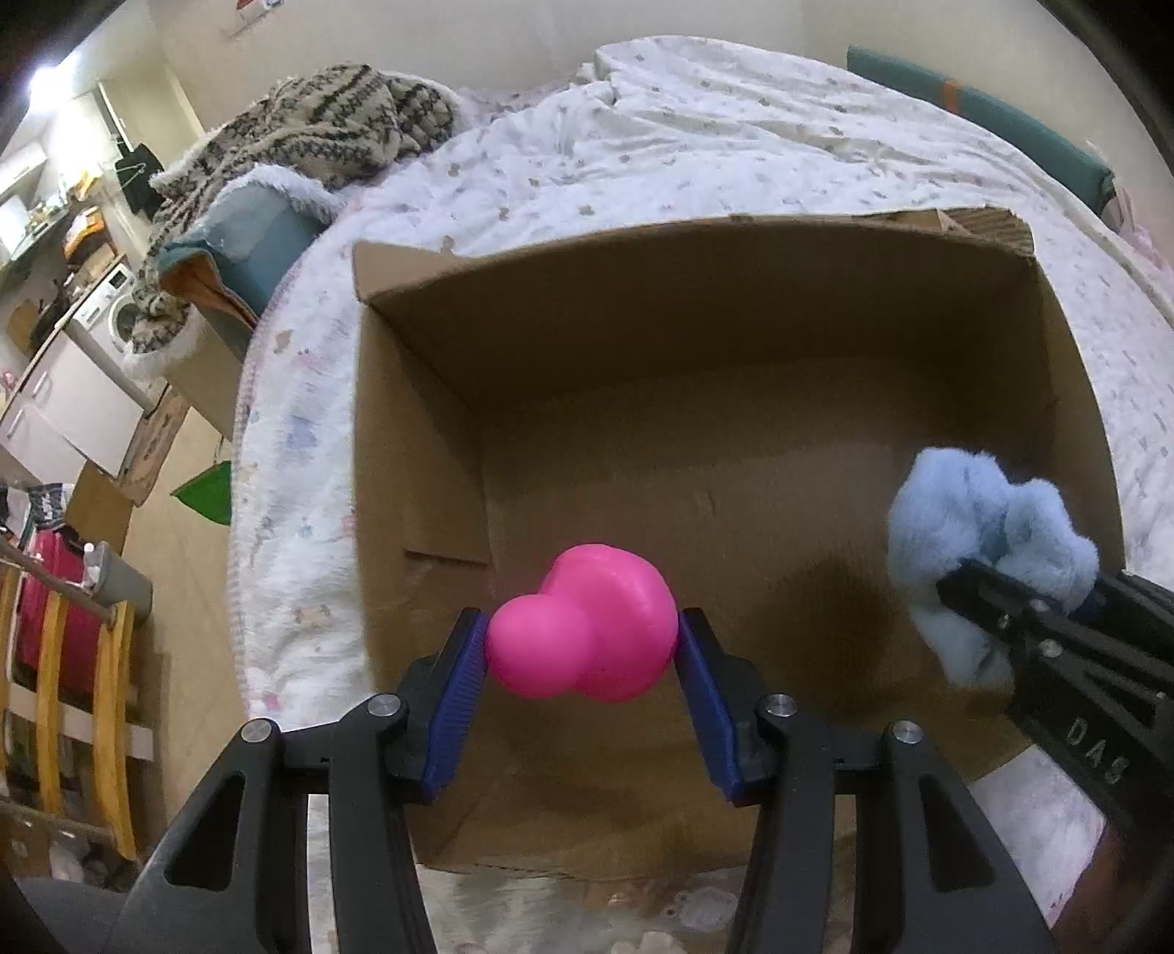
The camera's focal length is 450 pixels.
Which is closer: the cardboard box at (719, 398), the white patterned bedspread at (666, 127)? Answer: The cardboard box
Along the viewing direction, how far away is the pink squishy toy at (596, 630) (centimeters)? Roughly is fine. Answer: Roughly 11 cm
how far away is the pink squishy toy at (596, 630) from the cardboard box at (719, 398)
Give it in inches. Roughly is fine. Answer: Roughly 6 in
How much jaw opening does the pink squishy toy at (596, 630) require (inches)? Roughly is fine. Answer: Roughly 2 in
